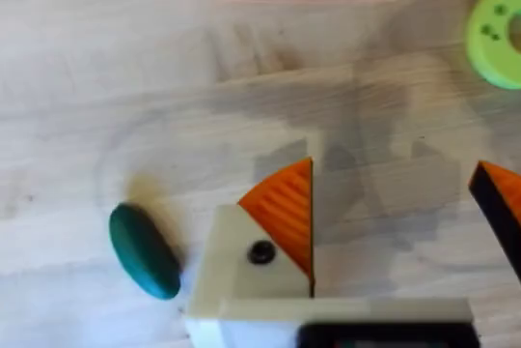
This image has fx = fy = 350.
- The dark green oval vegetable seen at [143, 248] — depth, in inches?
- Roughly 11.5 inches from the viewpoint.
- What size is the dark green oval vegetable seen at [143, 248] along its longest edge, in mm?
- 89 millimetres or so.
